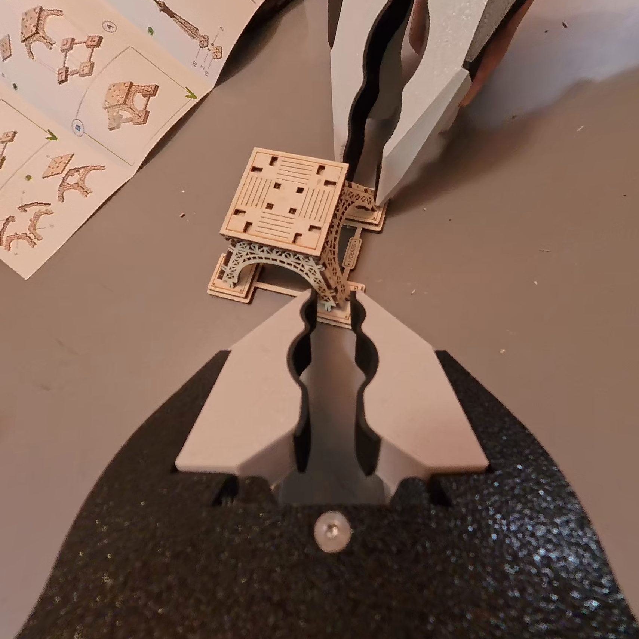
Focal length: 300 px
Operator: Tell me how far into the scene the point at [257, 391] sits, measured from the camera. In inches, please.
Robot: around 3.2 inches
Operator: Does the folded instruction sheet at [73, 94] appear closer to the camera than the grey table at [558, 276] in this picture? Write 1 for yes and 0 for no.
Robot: 0
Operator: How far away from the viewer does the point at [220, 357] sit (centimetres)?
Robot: around 9.5 centimetres
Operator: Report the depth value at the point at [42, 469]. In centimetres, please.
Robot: around 15.5 centimetres
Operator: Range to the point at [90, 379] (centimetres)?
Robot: around 16.7 centimetres
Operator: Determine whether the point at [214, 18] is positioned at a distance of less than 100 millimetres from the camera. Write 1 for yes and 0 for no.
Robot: 0
